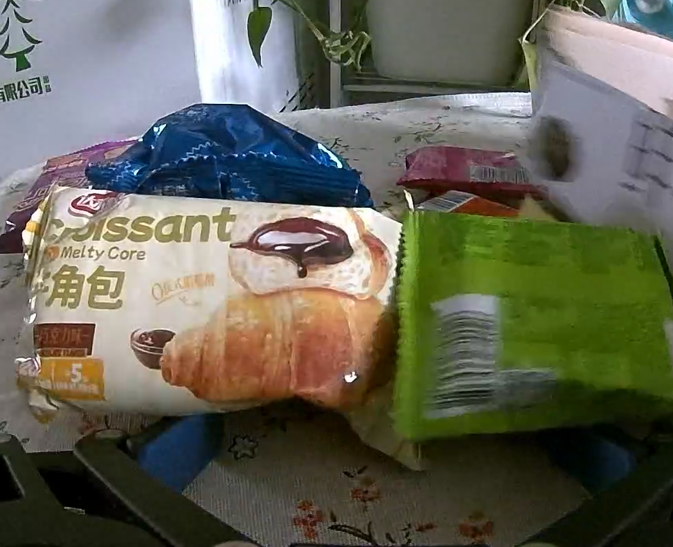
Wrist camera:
the spot at (11, 59) camera range = 15 inches.
the spot at (157, 83) distance to camera = 15 inches.
the spot at (7, 70) minus the spot at (516, 257) depth = 10 inches.
camera-to-spot at (483, 364) distance = 4 inches.
the spot at (217, 344) camera depth = 5 inches.
the spot at (275, 328) distance from viewpoint = 5 inches.
